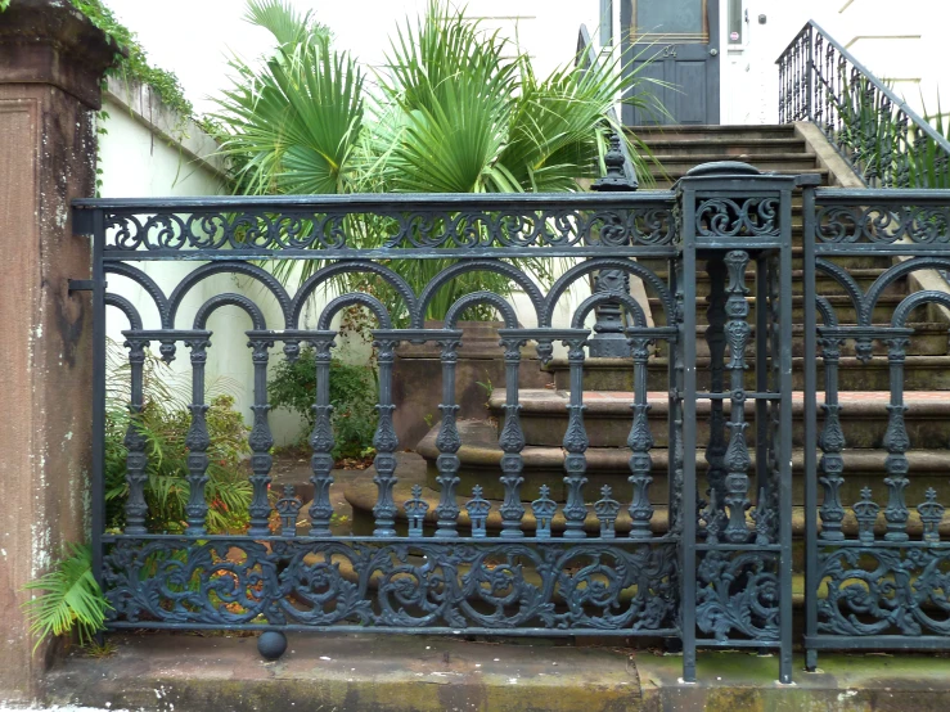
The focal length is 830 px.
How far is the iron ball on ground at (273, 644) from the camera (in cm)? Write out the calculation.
Opposite edges: (257, 645), (287, 645)
Actual span ~ 10.0 cm
Span in the image = 287 - 257 = 30 px
Depth = focal length * actual span / span in the image = 830 * 10.0 / 30 = 276.7 cm
